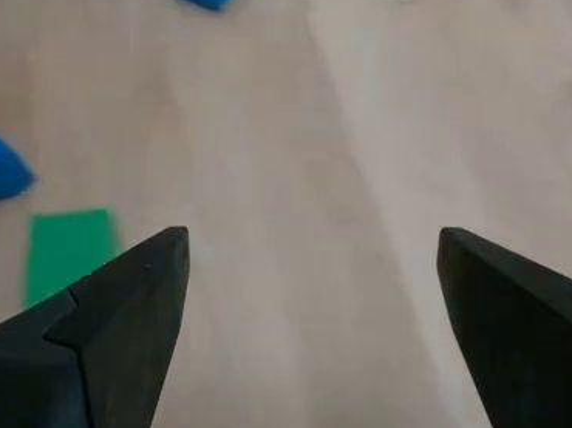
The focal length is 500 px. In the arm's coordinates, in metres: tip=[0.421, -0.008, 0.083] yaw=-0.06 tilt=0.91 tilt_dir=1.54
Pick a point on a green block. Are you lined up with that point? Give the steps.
Green block: at (73, 237)
Where the gripper would land, going straight down: (301, 335)
Offset right in the picture: about -0.081 m
Offset up in the picture: about 0.028 m
Picture right, in the arm's axes = (cos(yaw), sin(yaw)) = (cos(-0.06), sin(-0.06)) = (0.998, -0.060)
Picture up, in the arm's axes = (-sin(yaw), cos(yaw)) = (0.060, 0.998)
Move = offset right * picture right + offset up * picture up = -0.081 * (0.998, -0.060) + 0.028 * (0.060, 0.998) = (-0.079, 0.033) m
New position = tip + move = (0.421, -0.008) + (-0.079, 0.033) = (0.342, 0.025) m
Distance to move = sqrt((-0.079)^2 + 0.033^2) = 0.086 m
Lined up (within 0.02 m)? 0.086 >= 0.02, so no
